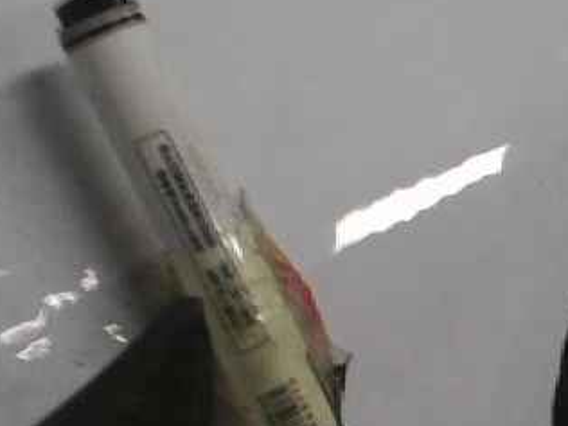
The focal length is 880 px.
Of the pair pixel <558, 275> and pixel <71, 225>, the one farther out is pixel <558, 275>.
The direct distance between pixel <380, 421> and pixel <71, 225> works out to 9.1cm.
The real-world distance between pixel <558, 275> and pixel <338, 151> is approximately 8.1cm.
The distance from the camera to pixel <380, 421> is 22.3cm.
